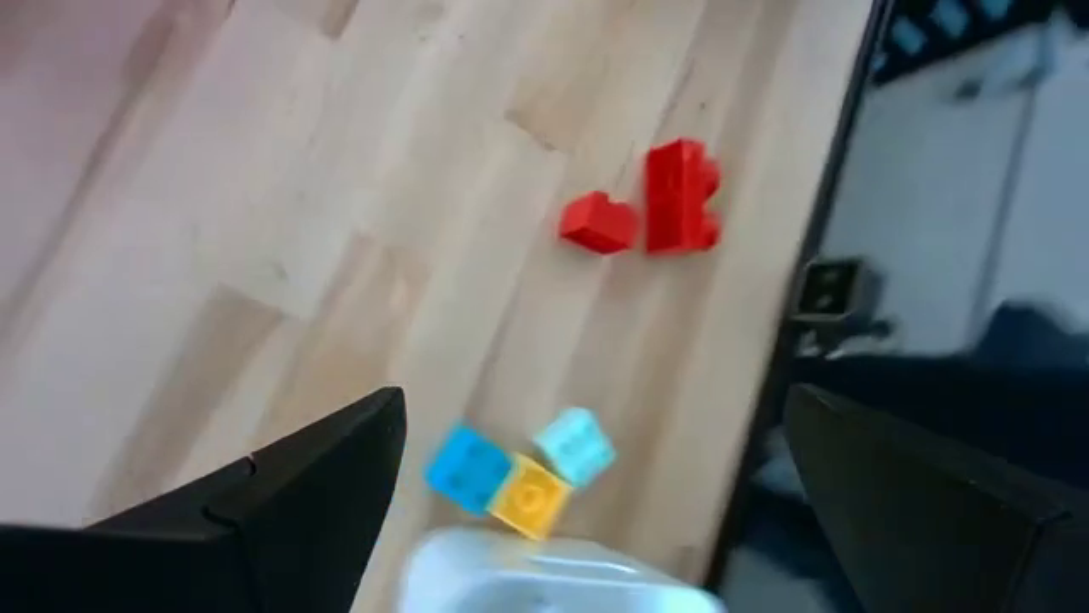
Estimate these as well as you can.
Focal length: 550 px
[request] The blue brick at column 470, row 465: how wide? Reply in plain English.
[reply] The real-world width of the blue brick at column 470, row 465 is close to 3.4 cm.
[request] Estimate the yellow brick at column 531, row 499's real width, not how big it looks in the image. Reply in plain English.
[reply] For the yellow brick at column 531, row 499, the width is 3.3 cm.
[request] distance from camera to the yellow brick at column 531, row 499? Reply in plain English.
[reply] From the look of it, the yellow brick at column 531, row 499 is 28.0 cm from the camera.
[request] Can you estimate how far the yellow brick at column 531, row 499 is from the blue brick at column 470, row 465? Reply in plain English.
[reply] The blue brick at column 470, row 465 and the yellow brick at column 531, row 499 sit about 3.8 cm from each other.
